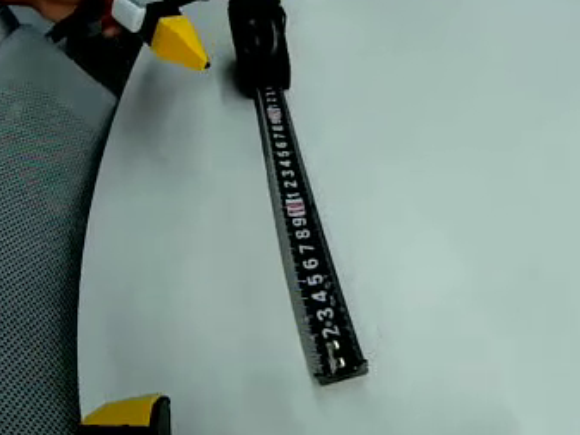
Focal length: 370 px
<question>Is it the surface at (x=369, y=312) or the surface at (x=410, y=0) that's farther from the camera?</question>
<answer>surface at (x=410, y=0)</answer>
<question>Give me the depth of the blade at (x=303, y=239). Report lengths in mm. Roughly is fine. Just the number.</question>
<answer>203</answer>
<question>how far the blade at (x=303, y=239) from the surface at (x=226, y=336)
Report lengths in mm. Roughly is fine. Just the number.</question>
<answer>69</answer>
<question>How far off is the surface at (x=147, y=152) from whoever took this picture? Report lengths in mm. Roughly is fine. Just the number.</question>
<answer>297</answer>
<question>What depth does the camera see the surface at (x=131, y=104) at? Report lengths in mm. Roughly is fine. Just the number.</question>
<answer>354</answer>
